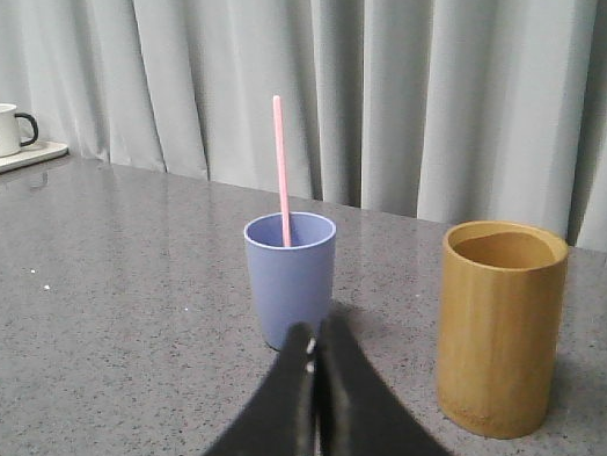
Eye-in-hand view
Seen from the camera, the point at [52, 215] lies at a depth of 0.815m.
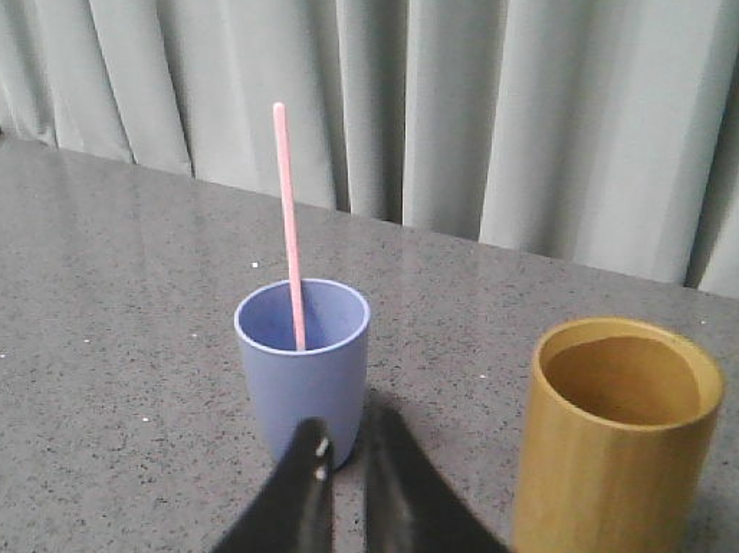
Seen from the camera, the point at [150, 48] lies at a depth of 0.778m.
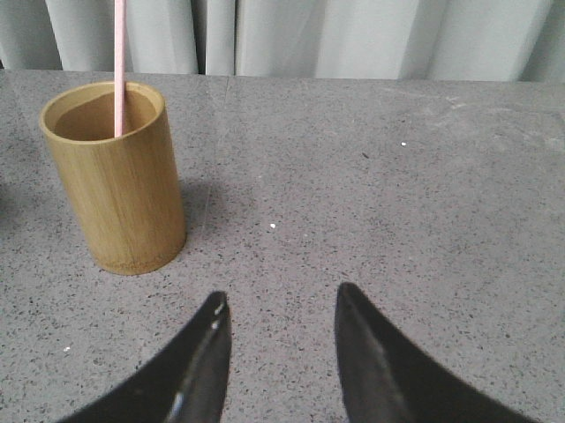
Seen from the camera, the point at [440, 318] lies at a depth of 0.330m.
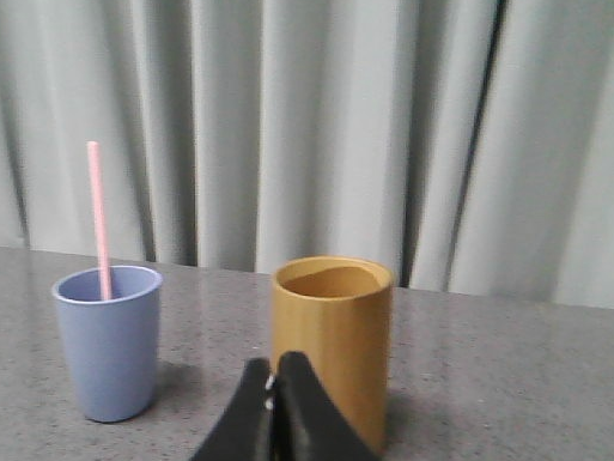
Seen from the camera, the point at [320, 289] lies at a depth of 0.423m.
